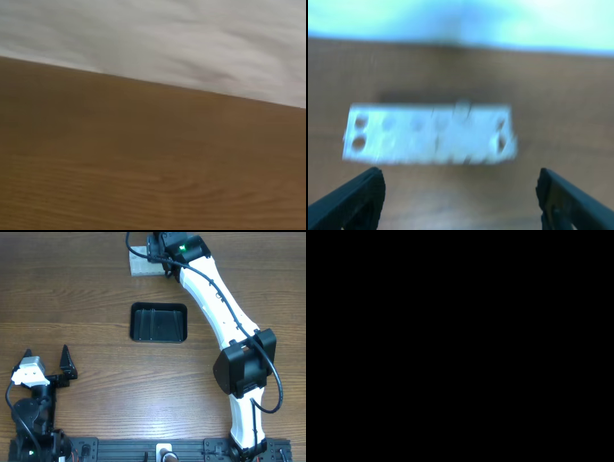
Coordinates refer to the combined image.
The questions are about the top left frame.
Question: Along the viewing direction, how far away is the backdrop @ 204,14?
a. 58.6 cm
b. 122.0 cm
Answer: a

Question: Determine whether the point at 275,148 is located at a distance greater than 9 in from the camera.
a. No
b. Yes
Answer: b

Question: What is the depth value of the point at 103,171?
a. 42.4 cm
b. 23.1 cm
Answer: a

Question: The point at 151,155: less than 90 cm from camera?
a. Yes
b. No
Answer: a

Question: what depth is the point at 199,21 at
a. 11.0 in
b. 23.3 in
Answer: b

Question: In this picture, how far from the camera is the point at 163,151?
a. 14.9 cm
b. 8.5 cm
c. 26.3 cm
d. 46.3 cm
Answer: d

